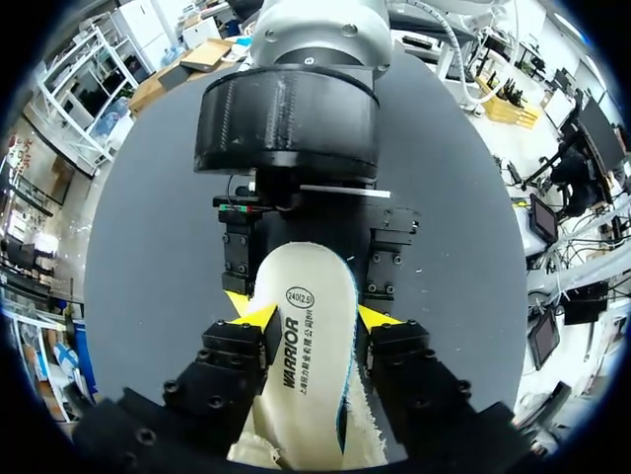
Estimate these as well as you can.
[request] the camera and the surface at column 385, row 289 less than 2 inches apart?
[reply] No
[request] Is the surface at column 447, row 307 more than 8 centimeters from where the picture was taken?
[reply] Yes
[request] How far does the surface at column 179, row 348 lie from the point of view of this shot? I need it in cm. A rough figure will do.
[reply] I'd estimate 15 centimeters.
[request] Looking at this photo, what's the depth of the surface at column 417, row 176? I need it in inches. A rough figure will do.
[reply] Approximately 7 inches.
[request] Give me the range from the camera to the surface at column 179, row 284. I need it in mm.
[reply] 175 millimeters or so.
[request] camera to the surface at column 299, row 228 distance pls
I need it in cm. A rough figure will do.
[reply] 18 centimeters or so.
